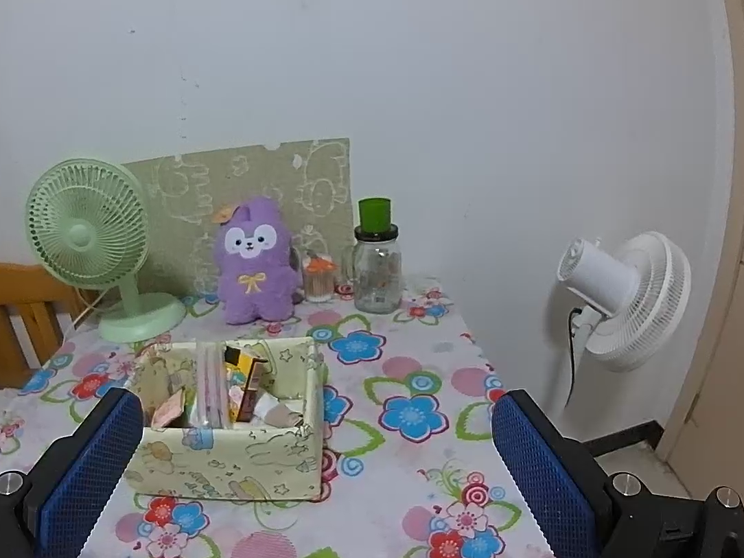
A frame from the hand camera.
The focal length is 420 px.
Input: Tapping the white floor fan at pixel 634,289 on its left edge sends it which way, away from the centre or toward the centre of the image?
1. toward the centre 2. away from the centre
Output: 2
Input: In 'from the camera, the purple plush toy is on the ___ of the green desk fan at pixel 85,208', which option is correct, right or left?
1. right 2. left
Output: 1
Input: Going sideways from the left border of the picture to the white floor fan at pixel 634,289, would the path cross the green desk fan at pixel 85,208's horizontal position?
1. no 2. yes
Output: 2
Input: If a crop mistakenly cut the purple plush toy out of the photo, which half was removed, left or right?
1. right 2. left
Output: 2
